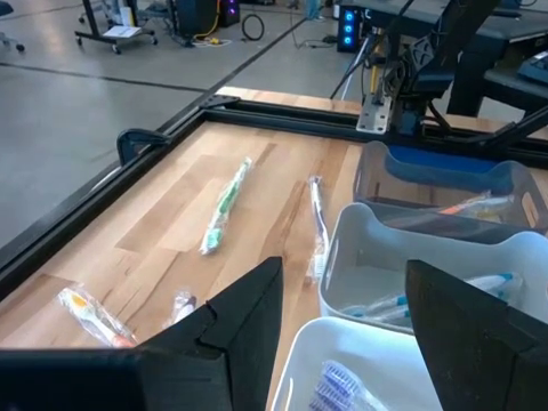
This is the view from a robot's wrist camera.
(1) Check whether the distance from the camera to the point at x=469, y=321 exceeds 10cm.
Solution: no
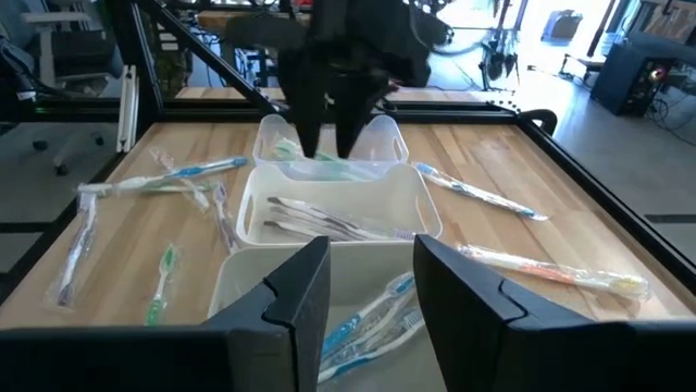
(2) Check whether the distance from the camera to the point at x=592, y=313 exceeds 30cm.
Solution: yes
